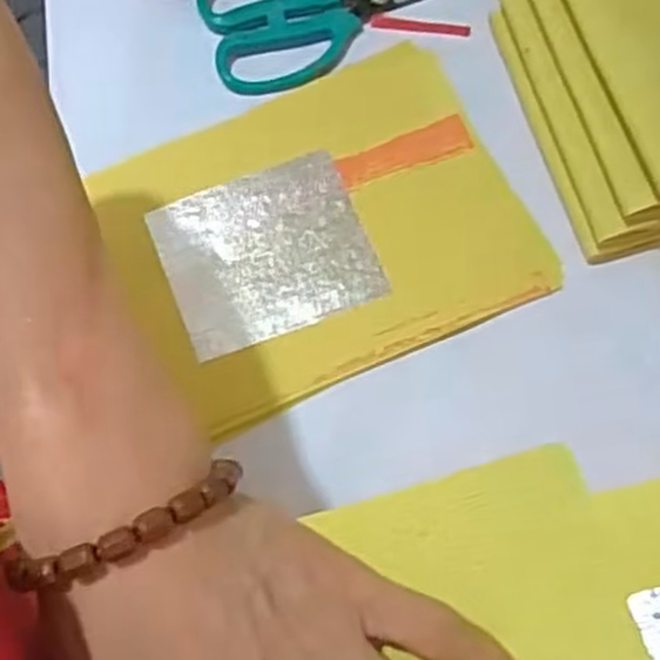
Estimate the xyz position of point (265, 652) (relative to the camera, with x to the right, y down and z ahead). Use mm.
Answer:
(-16, 80, 228)

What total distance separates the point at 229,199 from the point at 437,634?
0.946 ft

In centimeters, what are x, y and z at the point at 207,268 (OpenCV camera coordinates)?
(-6.3, -3.2, 46.9)

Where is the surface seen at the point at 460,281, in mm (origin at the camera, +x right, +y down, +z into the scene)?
(66, -25, 465)

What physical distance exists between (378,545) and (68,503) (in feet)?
0.310

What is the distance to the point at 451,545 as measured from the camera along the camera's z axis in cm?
27.6

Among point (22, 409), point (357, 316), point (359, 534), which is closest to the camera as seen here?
point (22, 409)

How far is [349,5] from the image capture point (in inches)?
20.83

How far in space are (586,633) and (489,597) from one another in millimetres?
30

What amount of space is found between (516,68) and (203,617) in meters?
0.375

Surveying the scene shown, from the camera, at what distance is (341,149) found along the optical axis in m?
0.492

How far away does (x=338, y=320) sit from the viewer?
457 mm

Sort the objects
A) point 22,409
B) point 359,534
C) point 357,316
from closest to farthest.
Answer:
point 22,409 → point 359,534 → point 357,316

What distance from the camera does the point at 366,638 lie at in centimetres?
24.5

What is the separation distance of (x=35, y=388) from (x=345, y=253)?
265 millimetres

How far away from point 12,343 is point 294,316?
0.240 m

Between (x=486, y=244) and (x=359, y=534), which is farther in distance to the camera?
(x=486, y=244)

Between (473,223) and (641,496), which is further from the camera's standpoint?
(473,223)

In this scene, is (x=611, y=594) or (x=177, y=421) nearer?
(x=177, y=421)

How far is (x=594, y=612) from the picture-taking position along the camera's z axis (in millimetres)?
273

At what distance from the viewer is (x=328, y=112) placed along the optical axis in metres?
0.499

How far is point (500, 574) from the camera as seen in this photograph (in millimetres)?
275

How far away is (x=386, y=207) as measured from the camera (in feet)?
1.582
